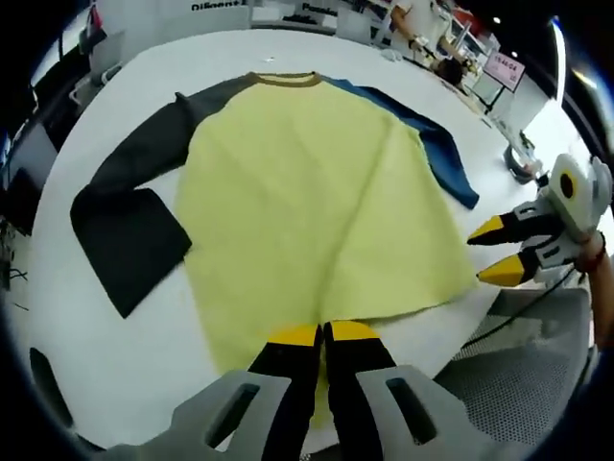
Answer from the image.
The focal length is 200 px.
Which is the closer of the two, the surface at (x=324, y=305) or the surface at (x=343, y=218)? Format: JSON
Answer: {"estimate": "surface at (x=324, y=305)"}
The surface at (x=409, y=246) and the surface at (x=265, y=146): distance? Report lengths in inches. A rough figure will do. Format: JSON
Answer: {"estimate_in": 7}
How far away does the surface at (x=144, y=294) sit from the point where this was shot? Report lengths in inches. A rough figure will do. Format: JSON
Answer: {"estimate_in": 4}
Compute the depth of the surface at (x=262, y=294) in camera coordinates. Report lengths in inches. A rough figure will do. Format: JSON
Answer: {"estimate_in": 5}
